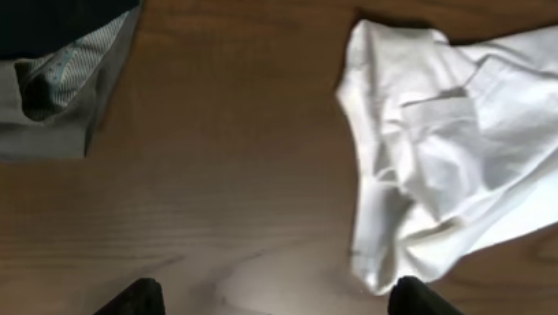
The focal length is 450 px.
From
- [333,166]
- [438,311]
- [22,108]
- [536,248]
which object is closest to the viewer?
[438,311]

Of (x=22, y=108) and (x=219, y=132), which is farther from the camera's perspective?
(x=219, y=132)

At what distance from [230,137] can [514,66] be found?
0.257 metres

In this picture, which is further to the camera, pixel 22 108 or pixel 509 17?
pixel 509 17

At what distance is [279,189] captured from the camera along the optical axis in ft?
1.277

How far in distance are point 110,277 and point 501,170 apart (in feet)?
1.153

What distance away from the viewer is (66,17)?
270mm

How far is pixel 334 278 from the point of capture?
0.403 meters

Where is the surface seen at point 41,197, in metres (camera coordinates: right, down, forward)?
(-0.197, 0.033, 0.367)

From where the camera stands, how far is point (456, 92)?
384mm

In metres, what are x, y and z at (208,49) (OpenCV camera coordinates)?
(-0.059, -0.090, 0.370)

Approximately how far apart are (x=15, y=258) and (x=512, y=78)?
45.0cm

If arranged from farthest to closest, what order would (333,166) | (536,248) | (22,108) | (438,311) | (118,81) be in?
(536,248)
(333,166)
(118,81)
(22,108)
(438,311)

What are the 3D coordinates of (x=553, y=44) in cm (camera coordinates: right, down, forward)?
(25.1, -10.3, 40.0)

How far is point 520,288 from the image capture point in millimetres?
426

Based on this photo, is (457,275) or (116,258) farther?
(457,275)

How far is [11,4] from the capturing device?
258 millimetres

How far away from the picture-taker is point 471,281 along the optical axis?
1.376 ft

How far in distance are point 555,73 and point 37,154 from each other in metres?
0.431

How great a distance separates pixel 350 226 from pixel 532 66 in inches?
8.52

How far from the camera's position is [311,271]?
40.0 centimetres

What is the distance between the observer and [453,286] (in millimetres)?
418

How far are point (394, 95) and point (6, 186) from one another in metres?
0.331
